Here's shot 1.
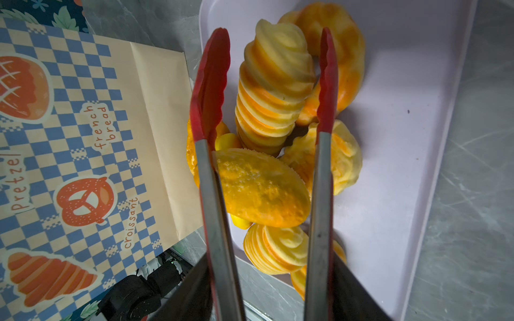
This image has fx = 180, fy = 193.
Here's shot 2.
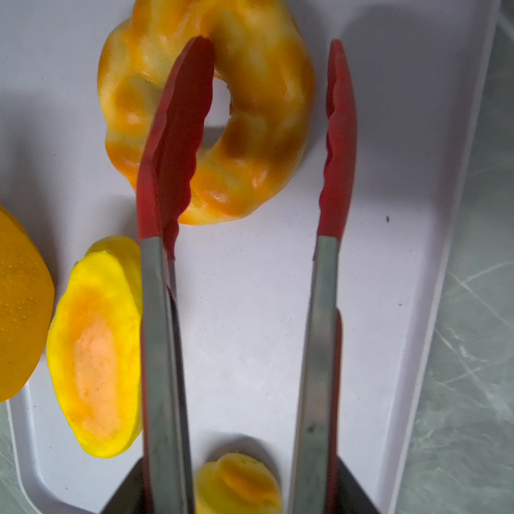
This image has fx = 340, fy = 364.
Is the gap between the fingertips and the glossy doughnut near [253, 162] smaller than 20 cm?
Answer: Yes
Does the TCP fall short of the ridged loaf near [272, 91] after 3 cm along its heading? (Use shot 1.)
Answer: Yes
